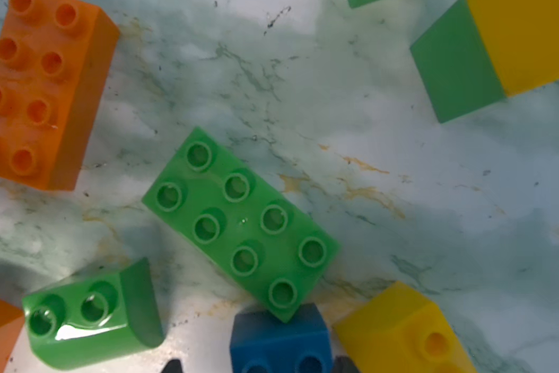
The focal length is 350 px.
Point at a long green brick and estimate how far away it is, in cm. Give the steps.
Pixel: (261, 239)
Edges: (167, 164), (314, 284)
Span in pixels = √((314 - 167)² + (284 - 164)²) = 190 px
Real span ≈ 6.3 cm
Depth = focal length · real span / span in pixels = 350 · 6.3 / 190 = 11.6 cm
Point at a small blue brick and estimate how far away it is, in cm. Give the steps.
Pixel: (282, 359)
Edges: (232, 366), (331, 352)
Span in pixels = √((331 - 232)² + (366 - 352)²) = 100 px
Real span ≈ 3.1 cm
Depth = focal length · real span / span in pixels = 350 · 3.1 / 100 = 10.8 cm
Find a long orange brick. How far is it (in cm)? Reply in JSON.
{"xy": [56, 42], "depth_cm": 12.6}
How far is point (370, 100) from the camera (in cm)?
14.3
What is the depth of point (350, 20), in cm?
14.5
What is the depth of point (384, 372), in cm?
11.8
